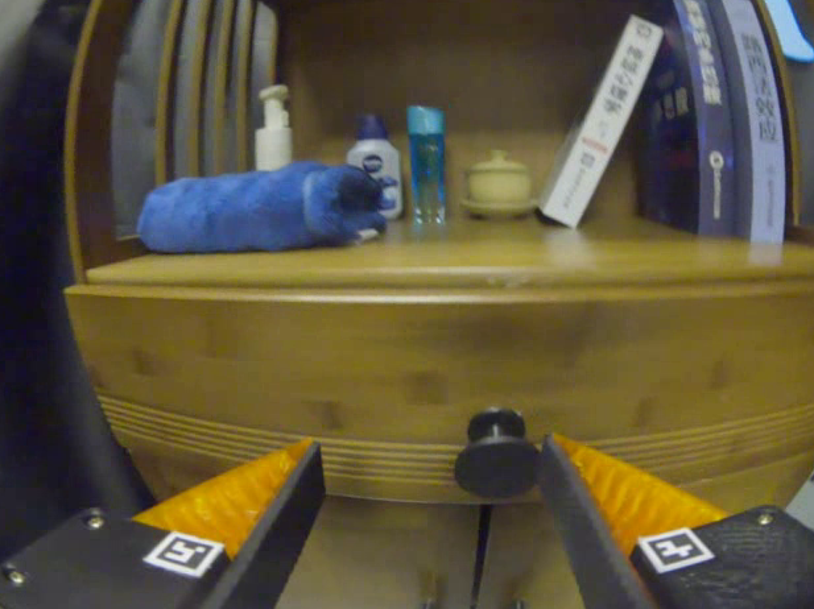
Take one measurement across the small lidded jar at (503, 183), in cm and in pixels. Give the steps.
Real span ≈ 7.1 cm
Edges: (465, 183), (533, 183)
Span in pixels = 533 - 465 = 68 px
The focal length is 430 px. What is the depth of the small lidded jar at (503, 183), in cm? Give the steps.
Depth = focal length * real span / span in pixels = 430 * 7.1 / 68 = 44.9 cm
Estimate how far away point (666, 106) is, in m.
0.34
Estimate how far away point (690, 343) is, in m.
0.18
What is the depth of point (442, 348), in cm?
18.9
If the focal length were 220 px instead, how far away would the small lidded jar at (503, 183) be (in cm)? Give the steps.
Depth = focal length * real span / span in pixels = 220 * 7.1 / 68 = 23.0 cm
